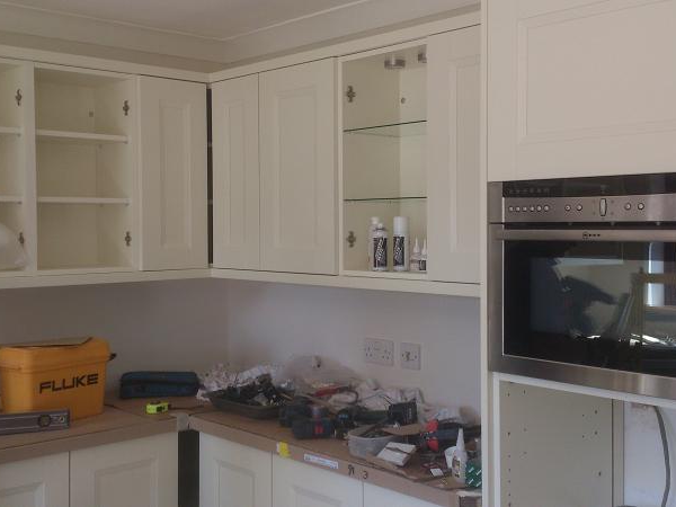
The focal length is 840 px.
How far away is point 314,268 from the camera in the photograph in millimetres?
2995

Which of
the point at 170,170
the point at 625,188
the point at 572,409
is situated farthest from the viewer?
the point at 170,170

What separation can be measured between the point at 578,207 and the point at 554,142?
16 cm

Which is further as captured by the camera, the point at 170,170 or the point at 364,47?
the point at 170,170

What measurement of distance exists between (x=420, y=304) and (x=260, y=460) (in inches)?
32.3

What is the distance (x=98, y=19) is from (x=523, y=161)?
2056 millimetres

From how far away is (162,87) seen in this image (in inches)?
131

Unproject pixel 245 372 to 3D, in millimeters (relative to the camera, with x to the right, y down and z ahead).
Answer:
(-397, 508, 3587)

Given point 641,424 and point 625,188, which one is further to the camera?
point 641,424

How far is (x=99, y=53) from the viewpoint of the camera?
11.4ft

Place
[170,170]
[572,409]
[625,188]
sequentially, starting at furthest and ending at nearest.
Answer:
[170,170]
[572,409]
[625,188]

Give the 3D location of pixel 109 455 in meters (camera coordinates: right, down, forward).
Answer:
(-0.81, 0.72, 2.97)

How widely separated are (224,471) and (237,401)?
0.26 metres

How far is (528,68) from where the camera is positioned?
1995mm

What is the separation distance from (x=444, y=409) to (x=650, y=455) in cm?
76

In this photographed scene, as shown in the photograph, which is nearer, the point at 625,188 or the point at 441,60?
the point at 625,188

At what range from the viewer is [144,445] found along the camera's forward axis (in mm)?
3077

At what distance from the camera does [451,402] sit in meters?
3.07

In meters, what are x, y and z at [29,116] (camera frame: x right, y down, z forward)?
(-1.11, -0.49, 2.99)

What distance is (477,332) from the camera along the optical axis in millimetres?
2981

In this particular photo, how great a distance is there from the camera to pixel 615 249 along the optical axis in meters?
1.86

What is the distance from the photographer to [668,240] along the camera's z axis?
5.77 feet

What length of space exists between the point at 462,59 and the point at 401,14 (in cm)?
70
